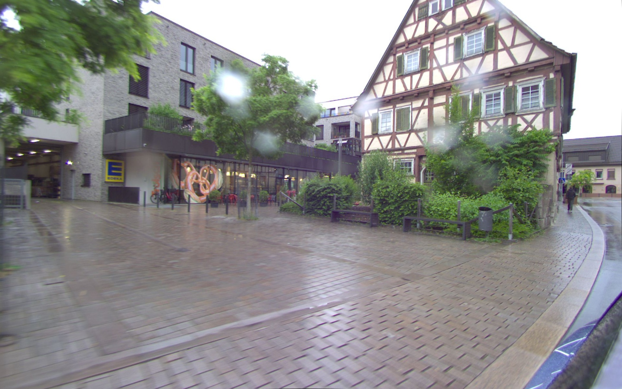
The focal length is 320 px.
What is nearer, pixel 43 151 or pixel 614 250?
pixel 614 250

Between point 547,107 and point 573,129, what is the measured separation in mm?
17269

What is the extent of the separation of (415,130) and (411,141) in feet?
2.12

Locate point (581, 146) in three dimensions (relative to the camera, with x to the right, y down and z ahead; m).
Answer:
(59.14, -9.26, 69.10)

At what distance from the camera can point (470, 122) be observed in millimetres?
12825

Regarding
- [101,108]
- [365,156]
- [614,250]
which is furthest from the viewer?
[101,108]

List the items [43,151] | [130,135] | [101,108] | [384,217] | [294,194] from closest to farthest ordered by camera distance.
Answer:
[384,217], [294,194], [130,135], [101,108], [43,151]

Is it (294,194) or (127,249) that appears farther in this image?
(294,194)

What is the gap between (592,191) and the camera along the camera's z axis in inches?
2598

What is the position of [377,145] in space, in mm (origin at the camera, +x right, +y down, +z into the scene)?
(4323, -2657, 19634)

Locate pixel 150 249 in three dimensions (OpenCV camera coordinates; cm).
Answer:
(-348, 125, 715)

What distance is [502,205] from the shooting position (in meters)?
9.99

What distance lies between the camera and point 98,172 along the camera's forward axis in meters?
23.3

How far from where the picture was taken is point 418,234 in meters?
10.7

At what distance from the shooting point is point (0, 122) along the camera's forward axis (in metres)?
11.2

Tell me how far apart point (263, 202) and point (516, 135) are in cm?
1632

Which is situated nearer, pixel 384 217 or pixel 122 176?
pixel 384 217

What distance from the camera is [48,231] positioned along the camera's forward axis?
8.90 metres

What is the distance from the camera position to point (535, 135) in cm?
1316

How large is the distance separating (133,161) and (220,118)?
13.9 meters

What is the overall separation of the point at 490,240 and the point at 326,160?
27.2 meters

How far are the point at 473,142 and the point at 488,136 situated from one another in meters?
1.23

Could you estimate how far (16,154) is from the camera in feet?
124
